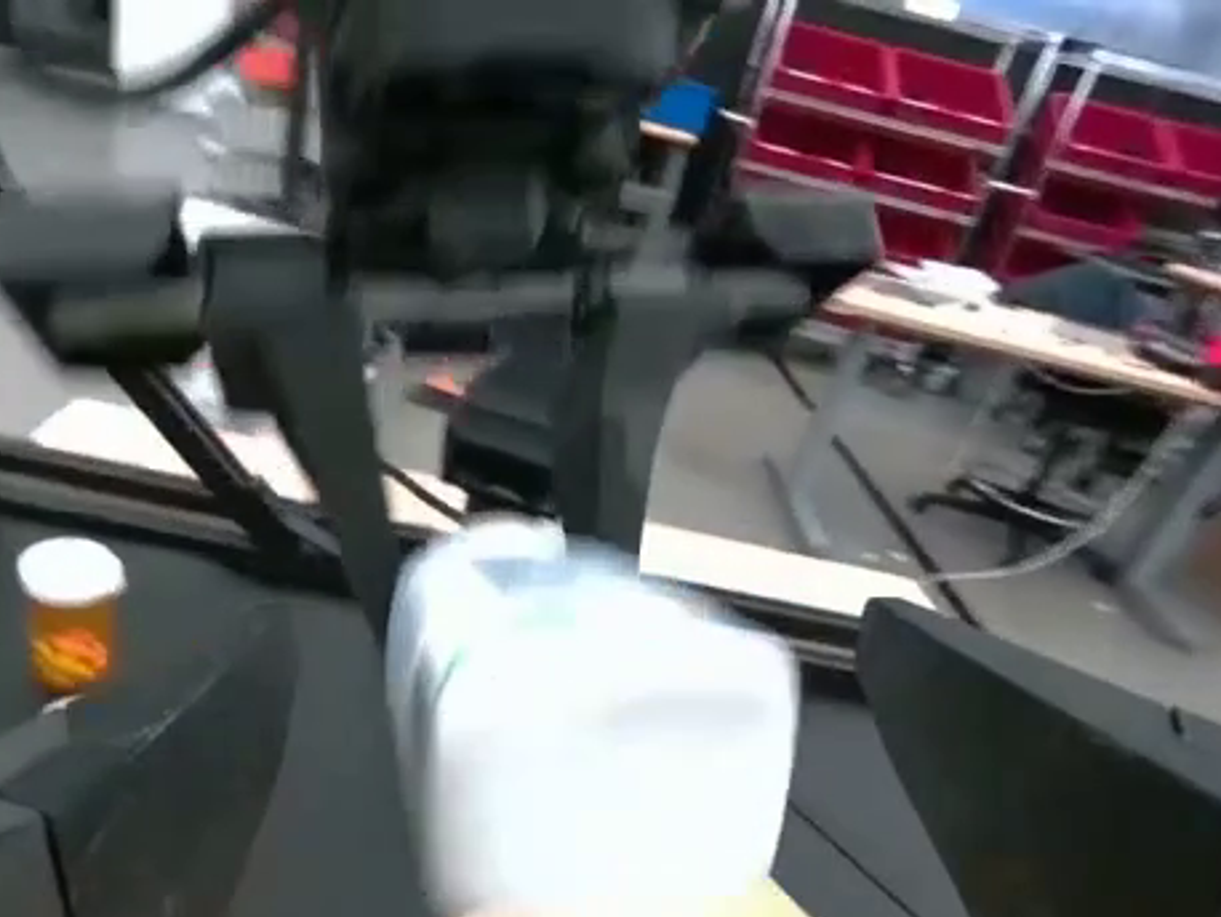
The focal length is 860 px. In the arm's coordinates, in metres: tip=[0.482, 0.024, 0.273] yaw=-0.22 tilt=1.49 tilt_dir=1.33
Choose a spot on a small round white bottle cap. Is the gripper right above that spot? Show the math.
Small round white bottle cap: at (67, 569)
Where the gripper would land: (573, 641)
Gap right in the picture ≈ -0.188 m
Gap up in the picture ≈ 0.279 m
Picture right, in the arm's axes = (cos(yaw), sin(yaw)) = (cos(-0.22), sin(-0.22)) = (0.976, -0.218)
Picture up, in the arm's axes = (-sin(yaw), cos(yaw)) = (0.218, 0.976)
Move = gap right · picture right + gap up · picture up = -0.188 · (0.976, -0.218) + 0.279 · (0.218, 0.976) = (-0.123, 0.313) m
Target = tip + move = (0.482, 0.024) + (-0.123, 0.313) = (0.359, 0.337) m
Length of the move = √((-0.123)² + 0.313²) = 0.336 m
Lined up (within 0.02 m)? 0.336 ≥ 0.02, so no
